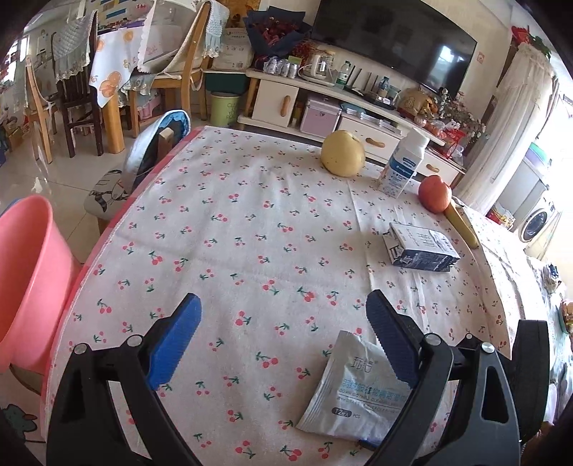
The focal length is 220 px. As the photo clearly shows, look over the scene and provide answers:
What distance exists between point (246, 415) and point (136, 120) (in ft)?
5.290

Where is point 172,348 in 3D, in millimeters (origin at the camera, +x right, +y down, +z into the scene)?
(-46, 48, 74)

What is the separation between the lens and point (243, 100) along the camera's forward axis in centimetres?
128.9

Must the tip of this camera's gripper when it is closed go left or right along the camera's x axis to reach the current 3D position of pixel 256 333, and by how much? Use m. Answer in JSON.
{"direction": "left", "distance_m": 0.022}

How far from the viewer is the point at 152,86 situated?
905mm

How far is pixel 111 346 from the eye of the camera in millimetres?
126

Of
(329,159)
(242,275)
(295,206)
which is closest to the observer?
(242,275)

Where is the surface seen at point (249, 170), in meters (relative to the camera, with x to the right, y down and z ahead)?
(-0.052, -0.097, 0.323)

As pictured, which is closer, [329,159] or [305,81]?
[329,159]

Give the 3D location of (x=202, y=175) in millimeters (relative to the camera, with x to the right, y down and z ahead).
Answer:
(-116, -85, 295)

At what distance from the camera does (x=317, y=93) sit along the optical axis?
3.990 feet

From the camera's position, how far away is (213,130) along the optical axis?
1.311 ft

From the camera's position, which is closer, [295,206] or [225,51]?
[295,206]

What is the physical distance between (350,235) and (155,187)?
0.270 m

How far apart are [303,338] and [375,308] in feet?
0.330

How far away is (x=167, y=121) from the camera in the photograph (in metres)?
0.381

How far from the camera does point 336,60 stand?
1153mm

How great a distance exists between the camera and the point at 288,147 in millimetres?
407

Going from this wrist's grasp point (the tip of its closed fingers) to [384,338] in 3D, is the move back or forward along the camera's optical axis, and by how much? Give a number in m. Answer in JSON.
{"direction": "back", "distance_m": 0.045}

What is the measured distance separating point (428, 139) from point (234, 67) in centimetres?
136.6

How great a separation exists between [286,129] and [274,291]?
4.401 ft

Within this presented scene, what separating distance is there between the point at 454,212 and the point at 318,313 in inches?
15.47

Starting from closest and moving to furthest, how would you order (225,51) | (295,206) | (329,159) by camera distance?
1. (295,206)
2. (329,159)
3. (225,51)

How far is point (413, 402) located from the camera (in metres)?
0.040

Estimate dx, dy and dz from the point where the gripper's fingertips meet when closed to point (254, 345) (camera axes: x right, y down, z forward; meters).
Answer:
(-0.024, 0.058, 0.036)

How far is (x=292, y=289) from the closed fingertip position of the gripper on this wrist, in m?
0.082

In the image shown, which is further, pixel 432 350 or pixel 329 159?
pixel 329 159
